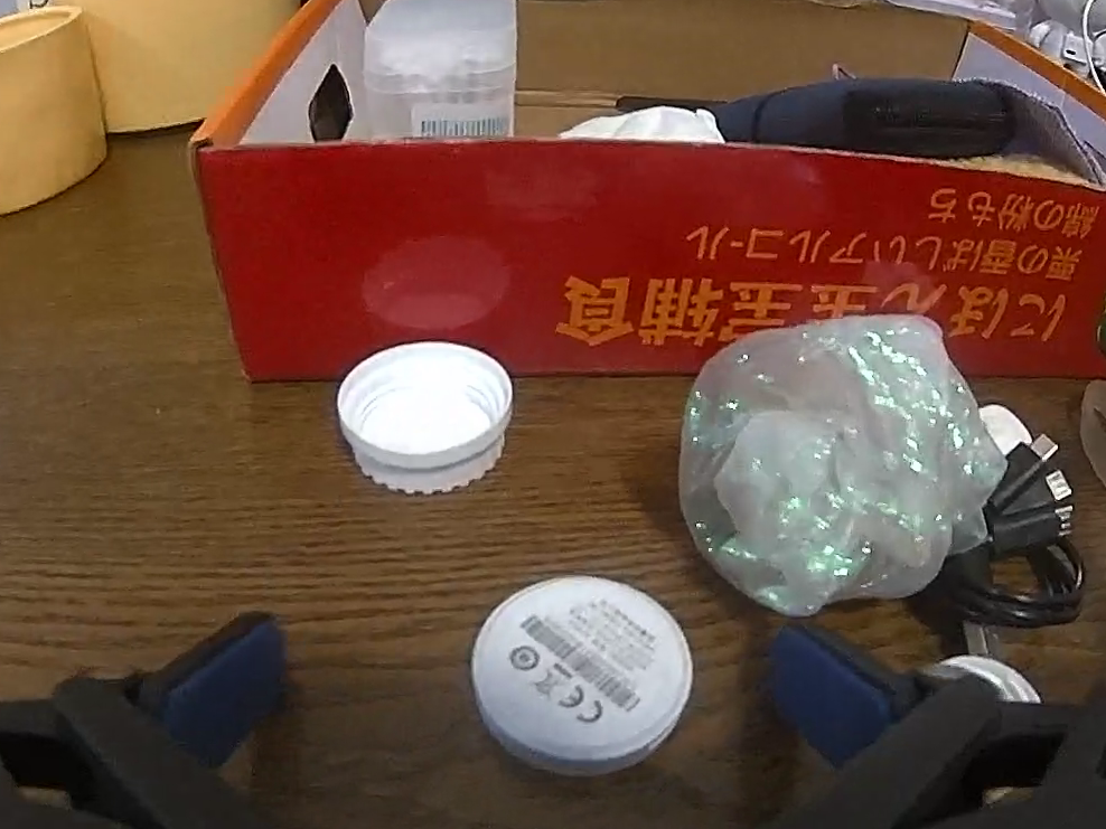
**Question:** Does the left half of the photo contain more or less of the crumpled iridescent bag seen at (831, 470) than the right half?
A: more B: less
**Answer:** B

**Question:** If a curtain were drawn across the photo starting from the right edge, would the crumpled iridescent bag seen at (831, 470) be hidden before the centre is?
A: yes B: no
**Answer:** A

